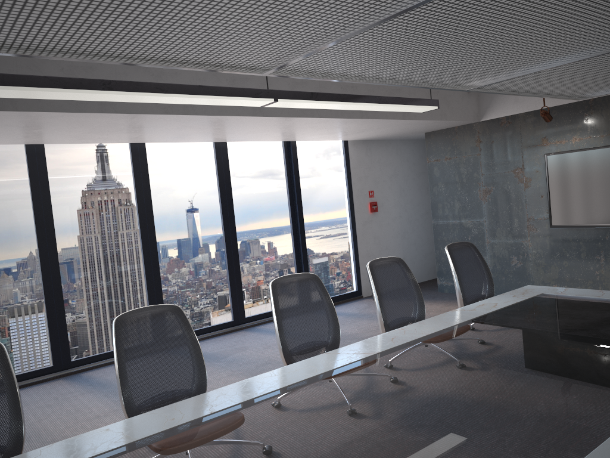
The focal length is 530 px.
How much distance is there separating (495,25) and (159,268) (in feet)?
17.4

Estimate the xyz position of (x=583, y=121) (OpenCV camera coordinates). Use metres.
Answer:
(3.39, -1.30, 6.43)

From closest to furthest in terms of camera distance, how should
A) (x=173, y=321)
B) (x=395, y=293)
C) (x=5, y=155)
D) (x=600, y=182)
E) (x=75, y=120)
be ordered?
(x=173, y=321)
(x=395, y=293)
(x=75, y=120)
(x=5, y=155)
(x=600, y=182)

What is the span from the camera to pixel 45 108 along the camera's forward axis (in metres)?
4.06

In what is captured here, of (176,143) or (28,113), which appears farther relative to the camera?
(176,143)

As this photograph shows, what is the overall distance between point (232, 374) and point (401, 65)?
3.68 metres

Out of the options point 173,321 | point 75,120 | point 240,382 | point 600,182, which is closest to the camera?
point 240,382

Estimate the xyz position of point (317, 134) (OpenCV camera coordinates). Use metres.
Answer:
(0.17, -1.28, 7.15)

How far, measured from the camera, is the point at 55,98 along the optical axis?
3.26 m

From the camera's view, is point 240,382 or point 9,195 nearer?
point 240,382

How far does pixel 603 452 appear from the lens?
1.74 m

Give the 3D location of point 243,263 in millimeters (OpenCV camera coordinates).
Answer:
(-860, 478, 7369)

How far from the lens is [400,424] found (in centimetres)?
210

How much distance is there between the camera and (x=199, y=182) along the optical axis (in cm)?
698

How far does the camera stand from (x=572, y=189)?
21.3ft

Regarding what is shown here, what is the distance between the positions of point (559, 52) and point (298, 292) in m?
2.11

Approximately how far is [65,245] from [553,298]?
196 inches

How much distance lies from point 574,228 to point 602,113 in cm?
140

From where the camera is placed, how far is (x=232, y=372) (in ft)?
17.7

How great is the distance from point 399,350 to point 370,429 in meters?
1.04

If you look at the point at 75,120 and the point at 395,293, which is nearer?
the point at 395,293

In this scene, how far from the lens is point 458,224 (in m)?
8.01

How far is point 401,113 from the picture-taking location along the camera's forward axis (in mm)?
6523
